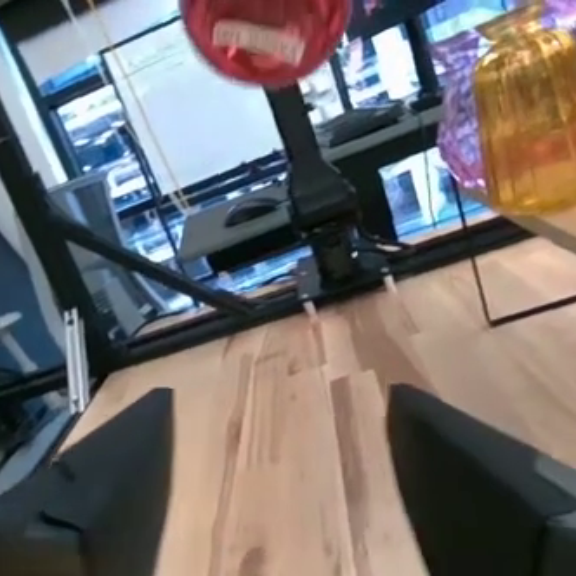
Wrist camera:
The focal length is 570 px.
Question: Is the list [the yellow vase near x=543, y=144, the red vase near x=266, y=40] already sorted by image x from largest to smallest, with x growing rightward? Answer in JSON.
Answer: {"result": "yes"}

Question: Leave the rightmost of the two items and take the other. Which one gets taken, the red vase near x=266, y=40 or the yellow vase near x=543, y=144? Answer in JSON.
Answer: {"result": "the red vase"}

